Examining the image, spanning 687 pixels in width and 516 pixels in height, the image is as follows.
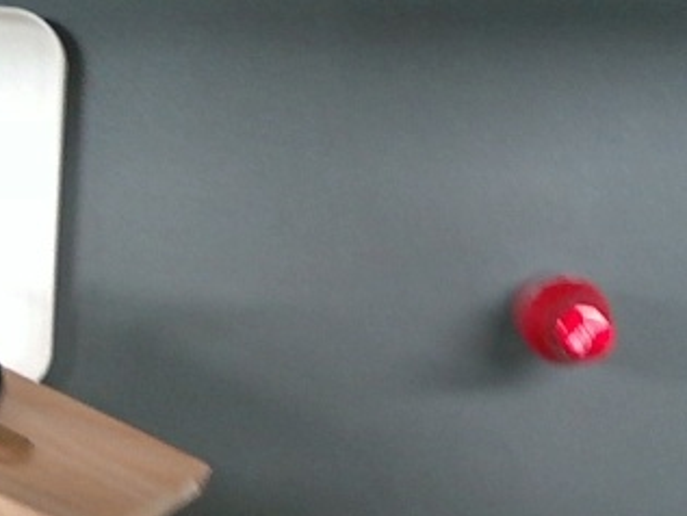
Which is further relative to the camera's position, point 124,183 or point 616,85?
point 124,183

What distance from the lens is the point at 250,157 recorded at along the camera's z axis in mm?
604

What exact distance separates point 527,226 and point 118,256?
0.952 feet

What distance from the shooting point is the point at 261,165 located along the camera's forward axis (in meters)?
0.603

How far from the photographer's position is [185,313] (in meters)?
0.610

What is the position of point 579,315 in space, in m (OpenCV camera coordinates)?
(0.120, 0.029, 0.415)

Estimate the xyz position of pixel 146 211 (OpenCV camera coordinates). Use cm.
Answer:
(-13.7, -3.1, 61.3)

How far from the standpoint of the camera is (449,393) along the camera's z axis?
0.586m

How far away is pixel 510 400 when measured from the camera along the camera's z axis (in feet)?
1.903

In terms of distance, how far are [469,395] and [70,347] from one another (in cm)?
28.9

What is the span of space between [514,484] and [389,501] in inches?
3.62

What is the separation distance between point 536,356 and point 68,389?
33.9cm

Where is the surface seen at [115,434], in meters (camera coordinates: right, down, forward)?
(-0.116, 0.091, 0.433)

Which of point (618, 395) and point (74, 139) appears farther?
point (74, 139)

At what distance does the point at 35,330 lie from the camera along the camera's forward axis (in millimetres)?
620

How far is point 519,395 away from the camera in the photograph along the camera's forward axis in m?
0.579

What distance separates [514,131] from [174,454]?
0.313m

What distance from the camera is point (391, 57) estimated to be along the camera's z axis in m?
0.592

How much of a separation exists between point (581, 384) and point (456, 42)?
0.829ft

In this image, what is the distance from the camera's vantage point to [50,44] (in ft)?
2.030

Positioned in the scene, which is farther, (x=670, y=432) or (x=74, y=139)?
(x=74, y=139)
